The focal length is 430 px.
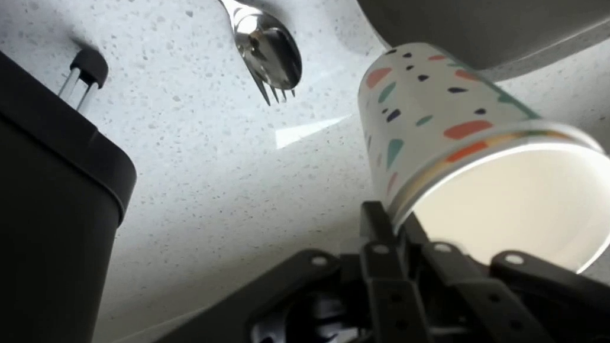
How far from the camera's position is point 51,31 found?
0.816 ft

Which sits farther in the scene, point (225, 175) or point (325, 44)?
point (225, 175)

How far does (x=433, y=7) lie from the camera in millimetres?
288

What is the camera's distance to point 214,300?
0.472 m

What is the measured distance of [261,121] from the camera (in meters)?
0.310

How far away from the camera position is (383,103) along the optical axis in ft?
0.647

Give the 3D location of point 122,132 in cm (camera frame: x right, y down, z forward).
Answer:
(-12.7, -2.7, 30.4)

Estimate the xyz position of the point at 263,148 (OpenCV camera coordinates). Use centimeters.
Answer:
(-3.1, -1.8, 32.7)

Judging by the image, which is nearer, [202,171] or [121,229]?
[202,171]

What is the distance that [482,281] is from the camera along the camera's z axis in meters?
0.104

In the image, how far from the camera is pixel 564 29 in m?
0.314

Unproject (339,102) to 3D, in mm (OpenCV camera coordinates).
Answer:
(24, -48, 305)

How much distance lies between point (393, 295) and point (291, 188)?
26.6cm

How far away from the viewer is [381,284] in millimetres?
102

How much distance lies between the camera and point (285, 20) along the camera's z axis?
25.9 cm

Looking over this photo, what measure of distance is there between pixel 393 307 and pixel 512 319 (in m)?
0.024

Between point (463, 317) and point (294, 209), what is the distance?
0.286 m

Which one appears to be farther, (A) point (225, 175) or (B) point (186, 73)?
(A) point (225, 175)

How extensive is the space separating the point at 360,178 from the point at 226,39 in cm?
16.0

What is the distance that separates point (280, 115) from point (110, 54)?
0.371ft

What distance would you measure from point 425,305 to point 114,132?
0.253 meters

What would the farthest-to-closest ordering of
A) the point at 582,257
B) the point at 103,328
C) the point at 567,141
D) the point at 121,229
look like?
the point at 103,328 > the point at 121,229 > the point at 582,257 > the point at 567,141

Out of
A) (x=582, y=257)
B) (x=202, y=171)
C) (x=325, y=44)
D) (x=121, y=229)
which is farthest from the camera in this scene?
(x=121, y=229)
